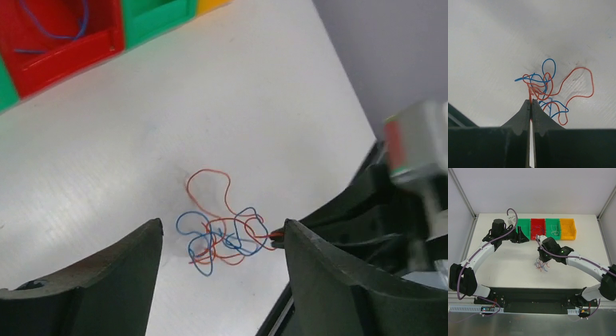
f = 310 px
### What's the fingertip-to-target distance if the target is the red bin at 87,54 (centimetres)?
~24.5cm

